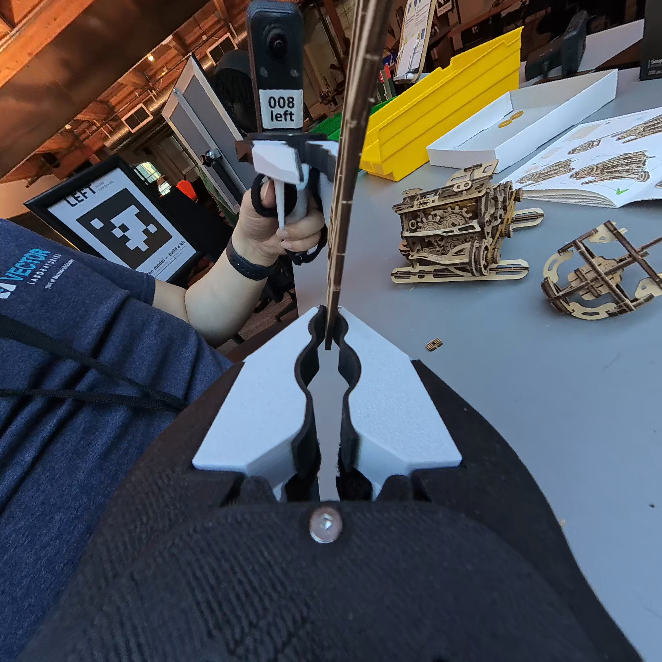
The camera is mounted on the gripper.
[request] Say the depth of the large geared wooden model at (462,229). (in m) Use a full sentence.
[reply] Seen from the camera, the large geared wooden model at (462,229) lies at a depth of 0.249 meters.
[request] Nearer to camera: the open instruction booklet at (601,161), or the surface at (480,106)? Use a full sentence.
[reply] Measured from the camera, the closer of the open instruction booklet at (601,161) and the surface at (480,106) is the open instruction booklet at (601,161).
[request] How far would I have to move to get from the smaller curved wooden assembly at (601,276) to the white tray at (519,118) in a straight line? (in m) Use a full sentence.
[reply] From the smaller curved wooden assembly at (601,276) to the white tray at (519,118) it is 0.475 meters.
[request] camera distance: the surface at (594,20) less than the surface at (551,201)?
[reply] no
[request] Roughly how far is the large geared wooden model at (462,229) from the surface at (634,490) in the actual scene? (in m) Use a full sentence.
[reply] The segment joining the large geared wooden model at (462,229) and the surface at (634,490) has a length of 0.205 meters.
